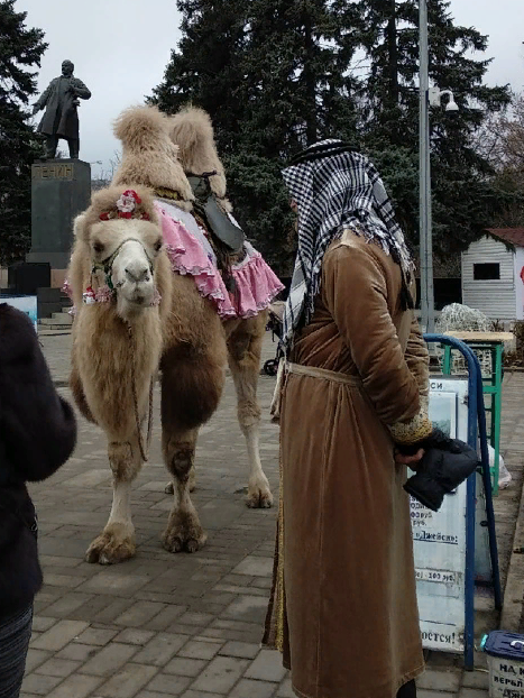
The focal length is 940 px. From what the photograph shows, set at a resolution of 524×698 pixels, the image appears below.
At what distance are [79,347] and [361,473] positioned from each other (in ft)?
9.15

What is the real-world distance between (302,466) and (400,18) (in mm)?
27296

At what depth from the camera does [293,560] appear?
10.2ft

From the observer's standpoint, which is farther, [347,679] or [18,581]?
[347,679]

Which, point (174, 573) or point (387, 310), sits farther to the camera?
point (174, 573)

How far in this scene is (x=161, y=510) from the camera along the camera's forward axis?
7.01 m

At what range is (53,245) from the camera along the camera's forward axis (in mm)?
24268

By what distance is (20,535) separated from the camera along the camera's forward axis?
83.0 inches

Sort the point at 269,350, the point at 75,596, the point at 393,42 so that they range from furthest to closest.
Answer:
the point at 393,42 > the point at 269,350 > the point at 75,596

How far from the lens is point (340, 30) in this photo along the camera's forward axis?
1052 inches

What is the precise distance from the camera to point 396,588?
124 inches

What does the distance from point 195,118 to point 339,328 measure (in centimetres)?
491

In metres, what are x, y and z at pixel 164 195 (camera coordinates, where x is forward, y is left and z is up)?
(6.11, 0.64, 1.01)

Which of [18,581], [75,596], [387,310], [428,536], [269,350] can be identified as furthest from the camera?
[269,350]

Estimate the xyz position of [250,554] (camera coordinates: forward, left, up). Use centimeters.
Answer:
(583, 7, -123)

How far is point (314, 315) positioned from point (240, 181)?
77.1 feet

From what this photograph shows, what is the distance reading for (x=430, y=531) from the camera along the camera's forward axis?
4.32 meters

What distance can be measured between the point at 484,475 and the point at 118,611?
194 cm

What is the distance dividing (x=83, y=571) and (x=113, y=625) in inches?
33.7

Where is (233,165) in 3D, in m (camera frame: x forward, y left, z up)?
(26.58, 0.80, 5.24)

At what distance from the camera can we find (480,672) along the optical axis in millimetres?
4151

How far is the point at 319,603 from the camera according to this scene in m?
3.04

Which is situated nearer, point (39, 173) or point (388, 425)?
point (388, 425)
